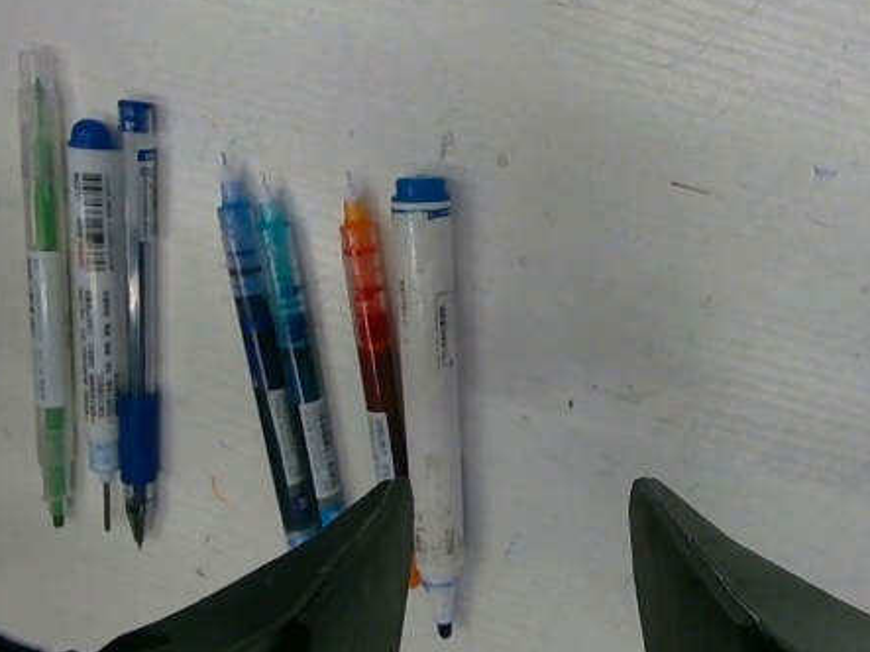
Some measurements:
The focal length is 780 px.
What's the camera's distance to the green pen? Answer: 203 millimetres
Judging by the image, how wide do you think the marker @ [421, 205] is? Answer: 14 millimetres
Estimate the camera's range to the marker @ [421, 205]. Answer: 192 millimetres
